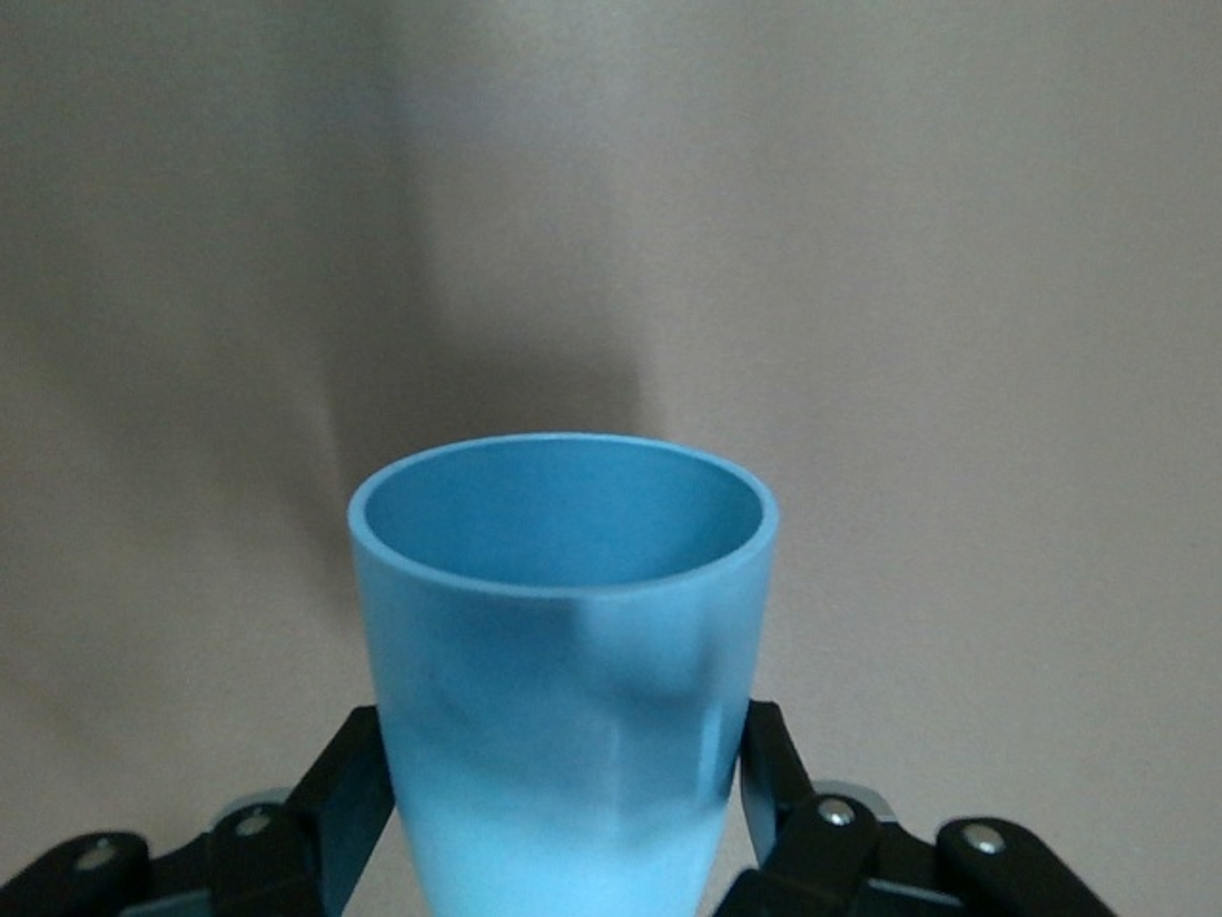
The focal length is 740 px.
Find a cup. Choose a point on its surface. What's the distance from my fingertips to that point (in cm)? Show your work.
Where the fingertips would meet: pixel (567, 730), depth ≈ 16.4 cm
Cup: pixel (558, 698), depth ≈ 11.8 cm
Ahead = object depth - fingertip depth = 11.8 - 16.4 = -4.6 cm
Right of the fingertips ≈ 0.2 cm
Down from the fingertips ≈ -2.2 cm
Distance = √(ahead² + right² + down²) = √((-4.6)² + 0.2² + (-2.2)²) = 5.1 cm
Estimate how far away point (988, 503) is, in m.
0.21
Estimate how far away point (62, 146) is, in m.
0.17
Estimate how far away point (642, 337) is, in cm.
19.5
